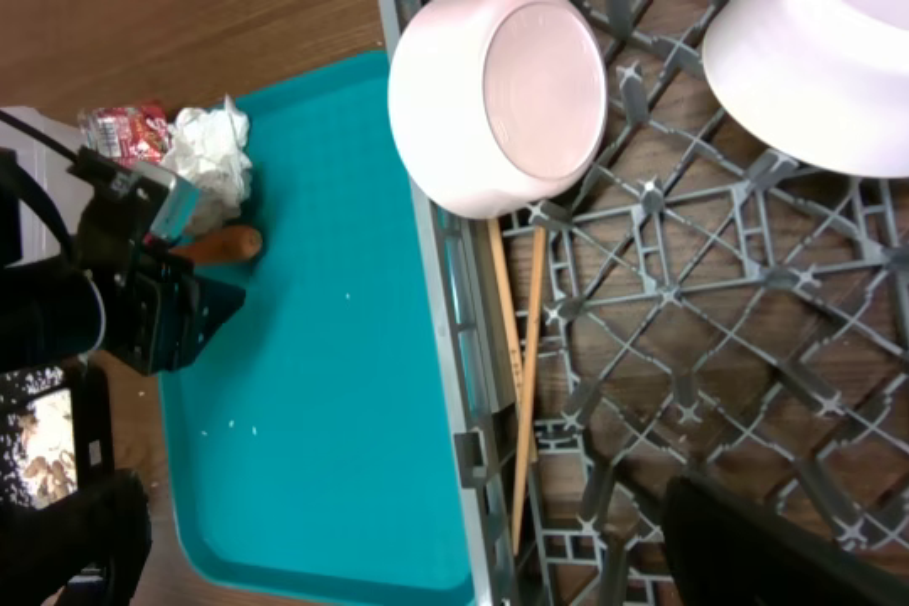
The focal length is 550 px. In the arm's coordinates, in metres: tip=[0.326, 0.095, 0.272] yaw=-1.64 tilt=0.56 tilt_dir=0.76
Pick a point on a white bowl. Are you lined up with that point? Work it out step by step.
White bowl: pixel (499, 106)
Where the gripper would land: (588, 332)
Error right in the picture ≈ -0.028 m
Error up in the picture ≈ 0.111 m
Picture right, in the arm's axes = (cos(yaw), sin(yaw)) = (cos(-1.64), sin(-1.64)) = (-0.069, -0.998)
Picture up, in the arm's axes = (-sin(yaw), cos(yaw)) = (0.998, -0.069)
Move = error right × picture right + error up × picture up = -0.028 × (-0.069, -0.998) + 0.111 × (0.998, -0.069) = (0.113, 0.020) m
Target = tip + move = (0.326, 0.095) + (0.113, 0.020) = (0.439, 0.115) m
Length of the move = √(0.113² + 0.020²) = 0.115 m
Lined up (within 0.02 m)? 0.115 ≥ 0.02, so no
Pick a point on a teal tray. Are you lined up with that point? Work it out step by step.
Teal tray: pixel (318, 514)
Where the gripper would land: (588, 332)
Error right in the picture ≈ -0.206 m
Error up in the picture ≈ -0.163 m
Picture right, in the arm's axes = (cos(yaw), sin(yaw)) = (cos(-1.64), sin(-1.64)) = (-0.069, -0.998)
Picture up, in the arm's axes = (-sin(yaw), cos(yaw)) = (0.998, -0.069)
Move = error right × picture right + error up × picture up = -0.206 × (-0.069, -0.998) + (-0.163) × (0.998, -0.069) = (-0.148, 0.217) m
Target = tip + move = (0.326, 0.095) + (-0.148, 0.217) = (0.178, 0.312) m
Length of the move = √((-0.148)² + 0.217²) = 0.263 m
Lined up (within 0.02 m)? 0.263 ≥ 0.02, so no
